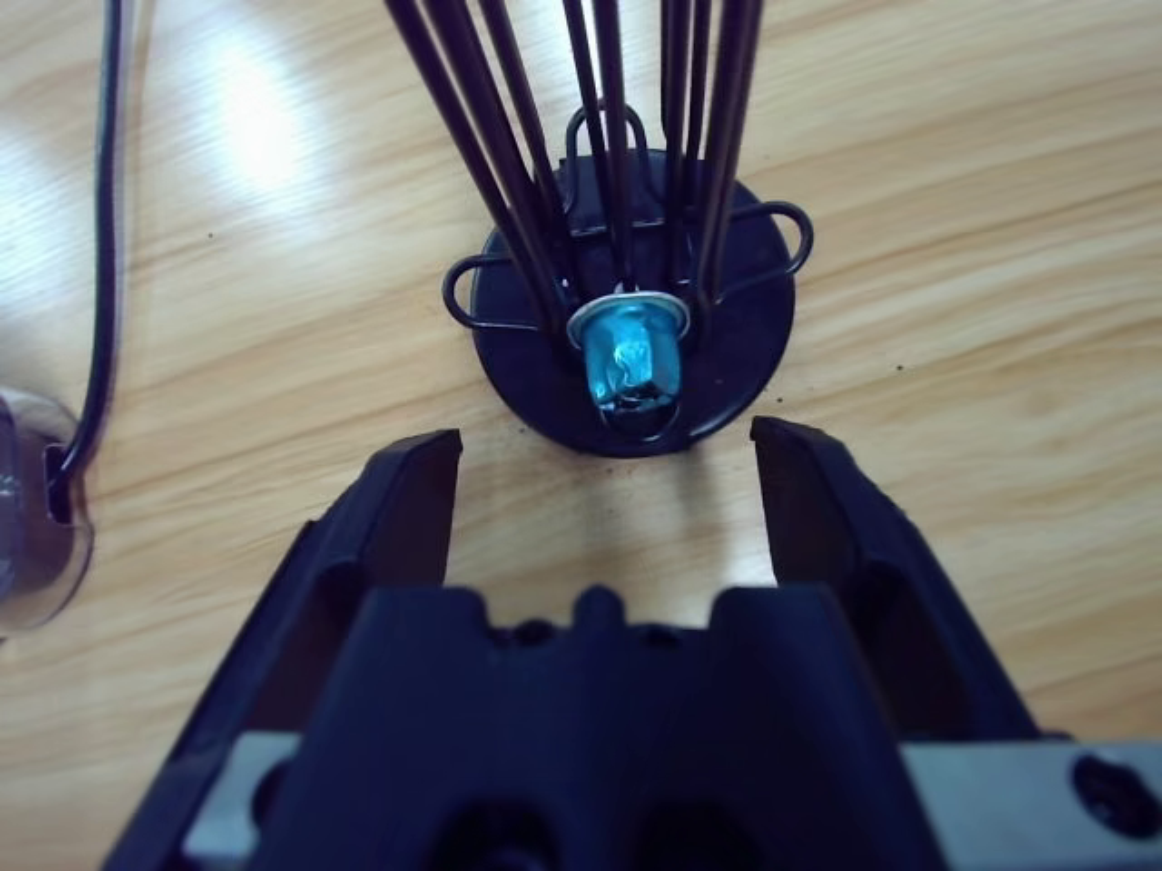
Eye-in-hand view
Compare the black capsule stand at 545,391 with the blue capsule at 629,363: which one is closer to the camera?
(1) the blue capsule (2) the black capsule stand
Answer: (1)
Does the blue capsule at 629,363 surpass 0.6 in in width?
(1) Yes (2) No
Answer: (1)
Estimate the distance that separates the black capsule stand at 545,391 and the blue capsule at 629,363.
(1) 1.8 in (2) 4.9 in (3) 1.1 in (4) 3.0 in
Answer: (1)
